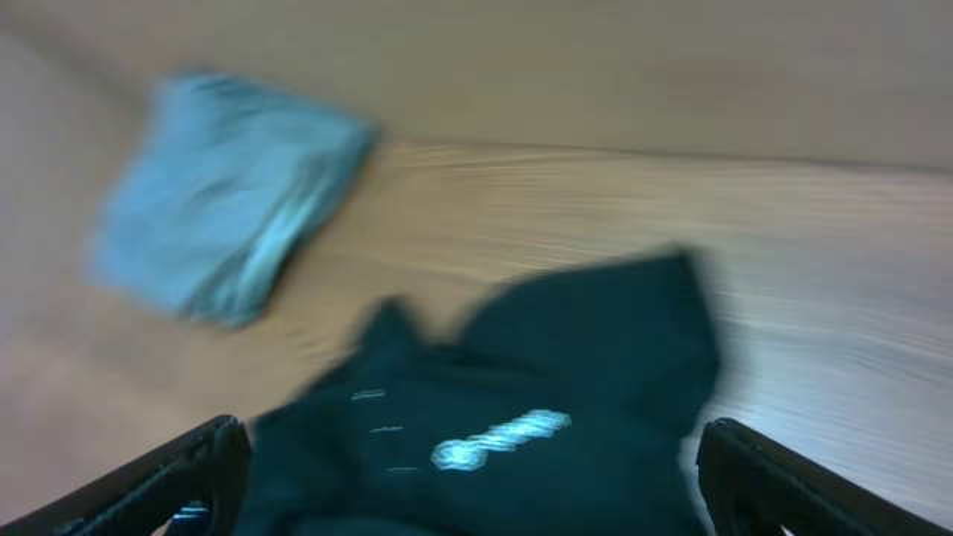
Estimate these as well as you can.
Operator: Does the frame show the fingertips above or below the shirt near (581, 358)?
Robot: below
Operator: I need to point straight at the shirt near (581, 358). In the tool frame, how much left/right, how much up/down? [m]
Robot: right by 0.089, down by 0.165
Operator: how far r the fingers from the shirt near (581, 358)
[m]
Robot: 0.322
